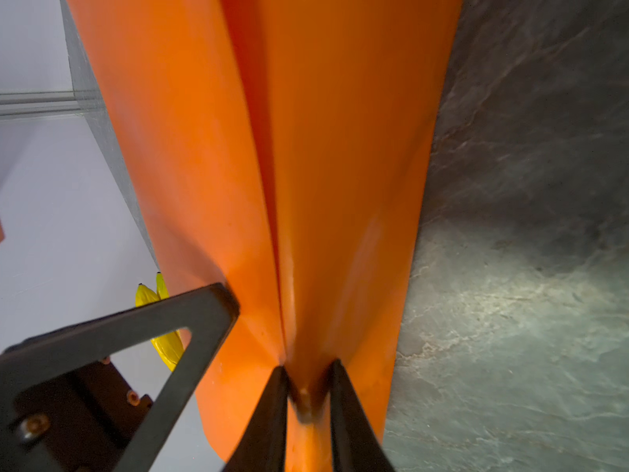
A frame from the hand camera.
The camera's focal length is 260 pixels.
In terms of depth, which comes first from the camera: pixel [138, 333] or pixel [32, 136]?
Pixel [138, 333]

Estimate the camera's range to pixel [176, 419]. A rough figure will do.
4 inches

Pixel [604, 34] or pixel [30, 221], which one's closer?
Pixel [604, 34]

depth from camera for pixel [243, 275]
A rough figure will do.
3 inches

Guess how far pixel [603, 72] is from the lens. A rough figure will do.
3 inches

